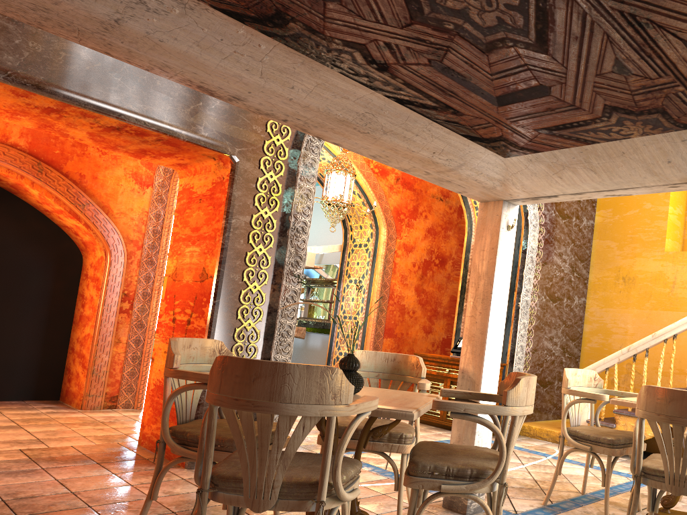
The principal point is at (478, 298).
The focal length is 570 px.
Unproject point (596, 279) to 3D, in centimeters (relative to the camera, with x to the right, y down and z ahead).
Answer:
(198, -32, 983)

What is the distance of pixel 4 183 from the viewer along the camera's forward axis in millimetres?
6687

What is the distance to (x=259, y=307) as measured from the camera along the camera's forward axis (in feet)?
17.2

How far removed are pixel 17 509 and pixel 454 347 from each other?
5646mm

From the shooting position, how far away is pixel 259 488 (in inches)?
95.5

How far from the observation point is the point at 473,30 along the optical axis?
2.27m

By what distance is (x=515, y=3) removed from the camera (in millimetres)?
2053

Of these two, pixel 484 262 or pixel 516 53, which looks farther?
pixel 484 262

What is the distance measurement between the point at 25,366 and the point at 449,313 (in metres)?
6.97

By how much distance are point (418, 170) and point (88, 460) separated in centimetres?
372

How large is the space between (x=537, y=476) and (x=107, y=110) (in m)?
5.01

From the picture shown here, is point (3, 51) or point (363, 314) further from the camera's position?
point (363, 314)

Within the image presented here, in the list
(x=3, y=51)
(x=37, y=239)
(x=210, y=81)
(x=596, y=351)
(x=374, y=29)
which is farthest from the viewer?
(x=596, y=351)

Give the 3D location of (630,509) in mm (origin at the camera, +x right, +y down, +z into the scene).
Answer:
(987, 1363, 3694)

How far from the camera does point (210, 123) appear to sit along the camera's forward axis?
4847 mm

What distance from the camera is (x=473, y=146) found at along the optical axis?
11.9 ft

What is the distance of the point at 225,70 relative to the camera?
105 inches

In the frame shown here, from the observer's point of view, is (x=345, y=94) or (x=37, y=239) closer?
(x=345, y=94)

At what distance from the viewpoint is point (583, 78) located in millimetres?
2569

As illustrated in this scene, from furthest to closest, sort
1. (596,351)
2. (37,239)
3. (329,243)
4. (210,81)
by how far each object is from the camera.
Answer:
1. (329,243)
2. (596,351)
3. (37,239)
4. (210,81)

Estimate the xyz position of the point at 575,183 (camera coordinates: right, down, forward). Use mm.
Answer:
(629, -781, 3876)

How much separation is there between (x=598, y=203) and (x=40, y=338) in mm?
8386

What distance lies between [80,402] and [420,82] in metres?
6.61
